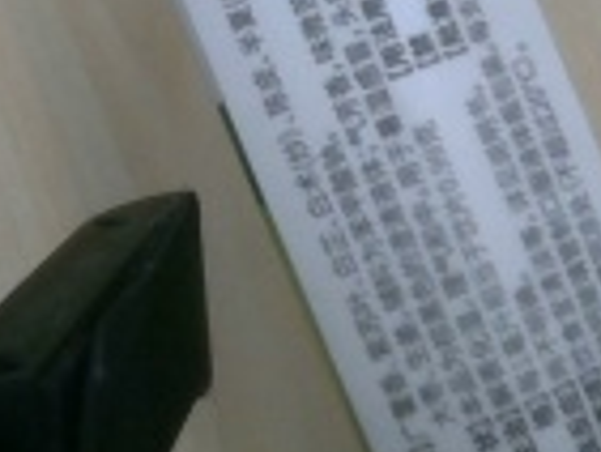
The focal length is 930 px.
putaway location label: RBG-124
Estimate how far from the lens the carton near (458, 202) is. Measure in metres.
0.074

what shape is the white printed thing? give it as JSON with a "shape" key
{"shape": "rectangular"}

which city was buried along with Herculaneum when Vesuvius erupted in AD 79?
Pompeii

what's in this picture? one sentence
A blurry close-up shows a white surface covered in dark printed characters lying at an angle on a light brown surface, with a dark angular gripper part at the lower left.

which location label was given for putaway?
The putaway location label is RBG-124.

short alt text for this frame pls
Blurry printed white panel near dark gripper tip

